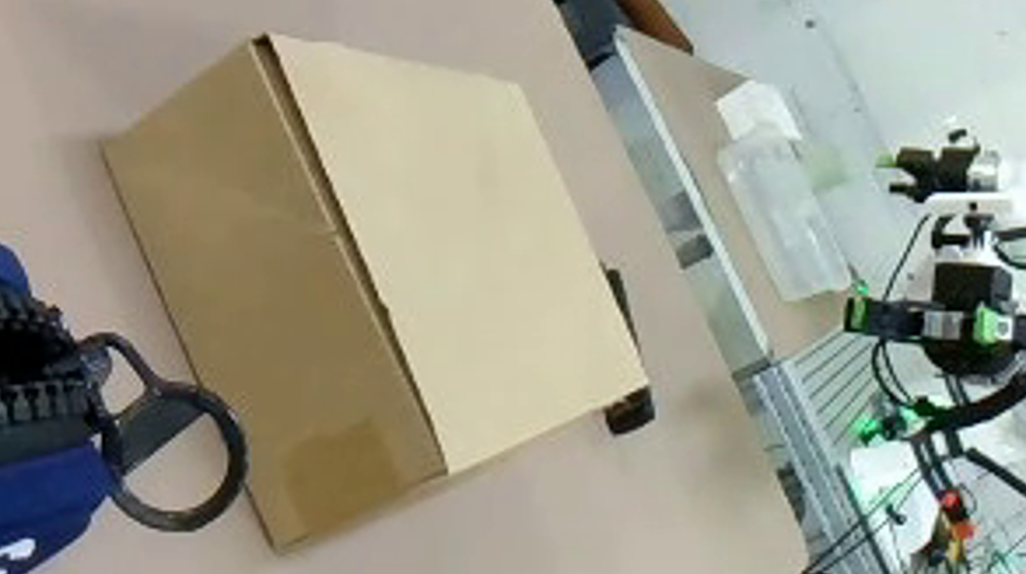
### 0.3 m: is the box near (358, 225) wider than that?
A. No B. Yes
A

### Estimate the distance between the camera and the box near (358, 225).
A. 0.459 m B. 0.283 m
A

